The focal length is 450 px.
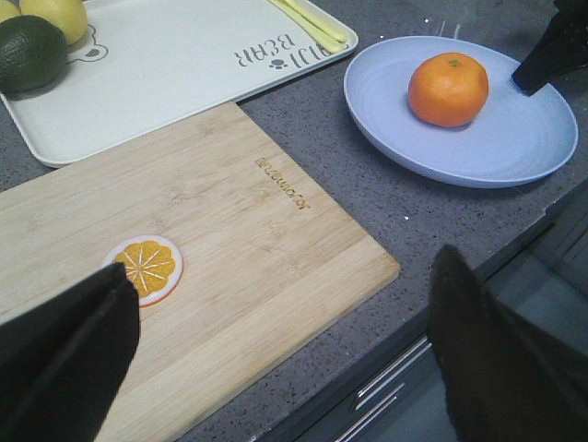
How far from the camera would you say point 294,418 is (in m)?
0.300

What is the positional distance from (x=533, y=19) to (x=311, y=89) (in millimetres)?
349

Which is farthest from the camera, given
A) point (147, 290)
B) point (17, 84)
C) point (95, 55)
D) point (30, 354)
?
point (95, 55)

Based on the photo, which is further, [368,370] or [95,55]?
[95,55]

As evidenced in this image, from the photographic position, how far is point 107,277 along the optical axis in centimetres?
9.3

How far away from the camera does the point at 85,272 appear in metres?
0.323

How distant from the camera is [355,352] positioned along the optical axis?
1.026 feet

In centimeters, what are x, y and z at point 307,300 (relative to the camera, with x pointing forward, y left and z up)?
(32.0, -0.9, -5.5)

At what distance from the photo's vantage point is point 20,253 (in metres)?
0.330

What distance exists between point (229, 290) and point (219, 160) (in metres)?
0.130

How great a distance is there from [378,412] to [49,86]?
2.256ft

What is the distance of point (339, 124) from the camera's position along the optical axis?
45.9 cm

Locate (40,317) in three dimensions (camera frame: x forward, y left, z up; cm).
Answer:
(7.7, 4.2, -1.6)

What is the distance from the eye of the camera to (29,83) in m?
0.441

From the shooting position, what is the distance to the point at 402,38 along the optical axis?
1.669 feet

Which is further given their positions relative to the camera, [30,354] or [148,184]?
[148,184]

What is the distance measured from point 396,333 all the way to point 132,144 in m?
0.275

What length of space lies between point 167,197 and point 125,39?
0.887ft

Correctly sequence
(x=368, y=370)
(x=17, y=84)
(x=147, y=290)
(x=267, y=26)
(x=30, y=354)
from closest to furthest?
(x=30, y=354), (x=147, y=290), (x=368, y=370), (x=17, y=84), (x=267, y=26)

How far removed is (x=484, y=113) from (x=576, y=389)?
18.10 inches

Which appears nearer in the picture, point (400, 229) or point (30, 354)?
point (30, 354)

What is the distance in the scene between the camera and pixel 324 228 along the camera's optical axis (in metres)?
0.356

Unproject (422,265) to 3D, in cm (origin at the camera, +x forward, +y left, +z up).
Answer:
(35.8, -10.1, -3.5)
